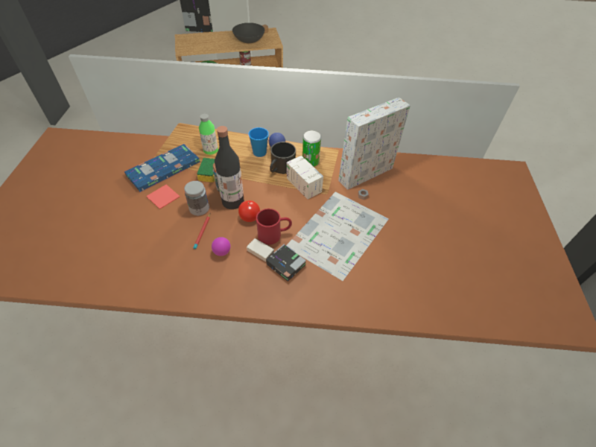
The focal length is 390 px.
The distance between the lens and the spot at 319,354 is 1.92 m.
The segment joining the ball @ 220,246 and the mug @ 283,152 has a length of 0.49 m.
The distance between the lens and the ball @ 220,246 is 1.14 m.
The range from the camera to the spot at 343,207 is 1.32 m.
